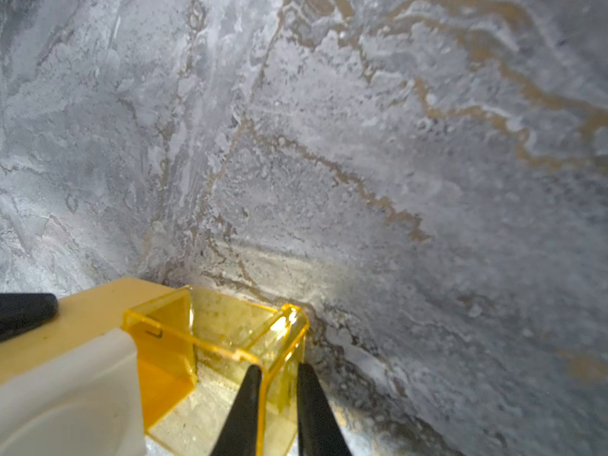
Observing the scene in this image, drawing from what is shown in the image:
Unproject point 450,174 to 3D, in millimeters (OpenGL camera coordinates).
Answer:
(40, 14, -78)

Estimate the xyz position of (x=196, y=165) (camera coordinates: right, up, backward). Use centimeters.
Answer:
(-4.7, 2.5, -11.5)

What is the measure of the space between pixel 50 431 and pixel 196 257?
0.069 m

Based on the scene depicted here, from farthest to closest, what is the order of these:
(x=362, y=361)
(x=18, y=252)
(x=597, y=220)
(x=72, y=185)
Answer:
(x=18, y=252), (x=72, y=185), (x=362, y=361), (x=597, y=220)

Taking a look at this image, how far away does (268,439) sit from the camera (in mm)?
86

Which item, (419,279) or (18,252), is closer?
(419,279)

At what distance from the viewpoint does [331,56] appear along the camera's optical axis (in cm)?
8.7

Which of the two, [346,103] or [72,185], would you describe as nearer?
[346,103]

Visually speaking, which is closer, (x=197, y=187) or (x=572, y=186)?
(x=572, y=186)

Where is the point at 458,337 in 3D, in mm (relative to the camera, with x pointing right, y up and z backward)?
(43, -29, -82)

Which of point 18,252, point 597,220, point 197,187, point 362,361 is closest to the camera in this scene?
point 597,220

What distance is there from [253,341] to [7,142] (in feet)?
0.825

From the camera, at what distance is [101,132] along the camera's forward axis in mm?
141

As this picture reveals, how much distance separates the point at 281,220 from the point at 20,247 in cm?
24.4

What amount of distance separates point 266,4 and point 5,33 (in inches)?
8.77

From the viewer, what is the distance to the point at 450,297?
0.267 ft

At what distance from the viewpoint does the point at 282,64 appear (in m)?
0.094

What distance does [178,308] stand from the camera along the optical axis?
114mm

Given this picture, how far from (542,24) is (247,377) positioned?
0.375 ft

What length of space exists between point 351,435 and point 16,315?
124 millimetres

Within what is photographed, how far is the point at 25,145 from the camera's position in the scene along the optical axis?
7.08 inches

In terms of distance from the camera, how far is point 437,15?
75 millimetres

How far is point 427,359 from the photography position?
3.39 inches
